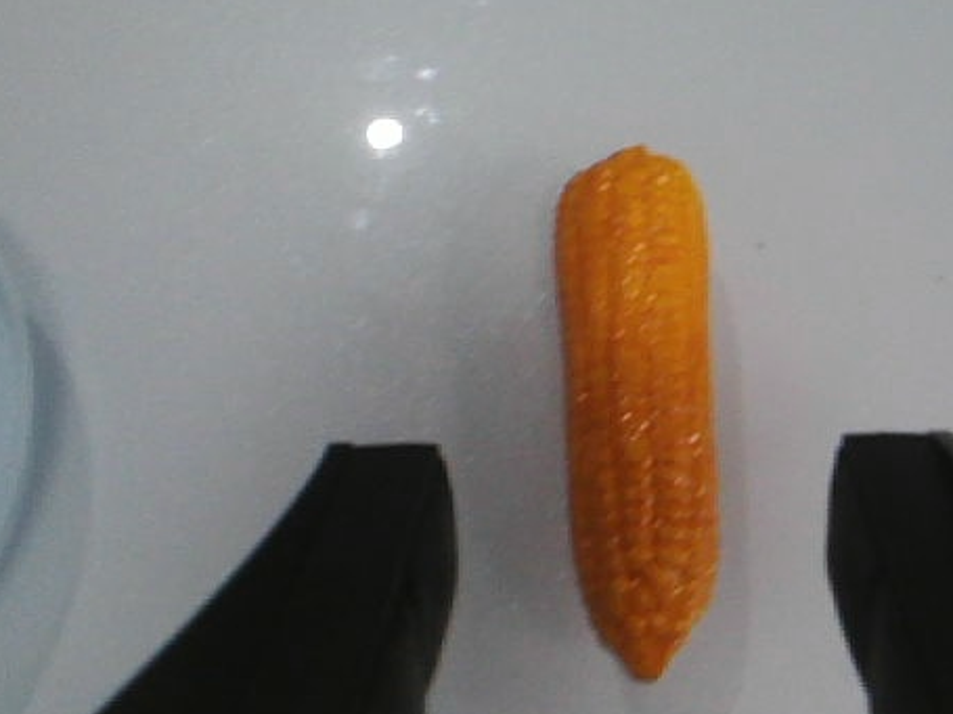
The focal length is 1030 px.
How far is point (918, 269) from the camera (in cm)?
32.2
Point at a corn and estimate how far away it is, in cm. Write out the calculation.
Pixel: (631, 239)
Edges: (625, 152), (656, 677)
Size in the image = sqrt((656 - 625)^2 + (677 - 152)^2) = 526 px
True size ≈ 13.8 cm
Distance from the camera = focal length * true size / size in the image = 1030 * 13.8 / 526 = 27.0 cm
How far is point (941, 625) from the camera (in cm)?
8.3
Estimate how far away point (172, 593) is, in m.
0.282
